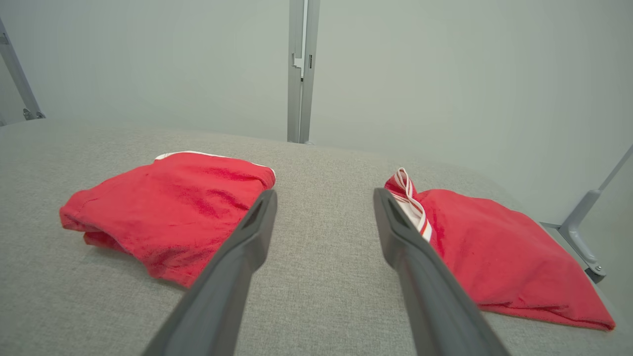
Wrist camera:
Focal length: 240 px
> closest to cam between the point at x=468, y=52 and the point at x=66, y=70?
The point at x=468, y=52
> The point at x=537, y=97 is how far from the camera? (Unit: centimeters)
About 60.1 cm
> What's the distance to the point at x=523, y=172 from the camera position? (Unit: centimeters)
About 72.1 cm
